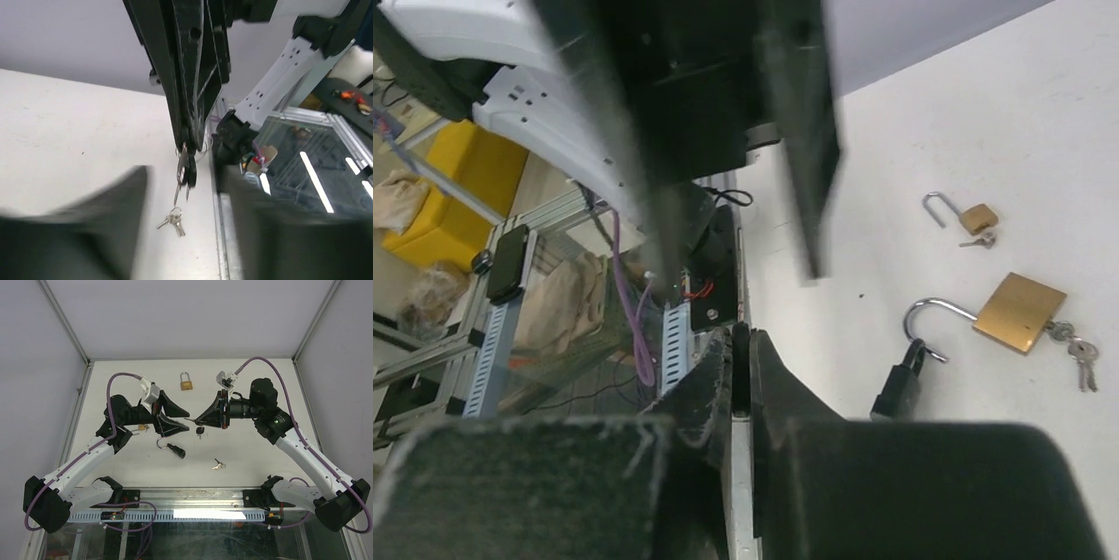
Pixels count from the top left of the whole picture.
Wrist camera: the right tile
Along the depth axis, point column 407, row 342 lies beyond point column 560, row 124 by 70.5 inches.
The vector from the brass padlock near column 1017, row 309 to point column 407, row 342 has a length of 105.9 inches.
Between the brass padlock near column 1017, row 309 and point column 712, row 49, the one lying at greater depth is the brass padlock near column 1017, row 309.
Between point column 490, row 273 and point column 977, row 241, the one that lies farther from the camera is point column 490, row 273.
